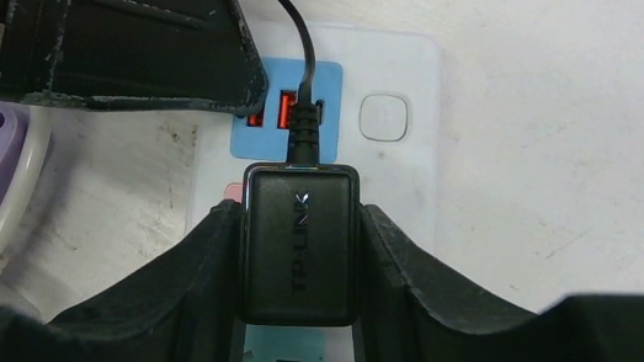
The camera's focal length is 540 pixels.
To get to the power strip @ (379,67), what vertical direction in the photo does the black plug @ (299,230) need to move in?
Up
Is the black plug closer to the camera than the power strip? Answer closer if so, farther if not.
Closer
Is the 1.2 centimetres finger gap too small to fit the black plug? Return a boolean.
True
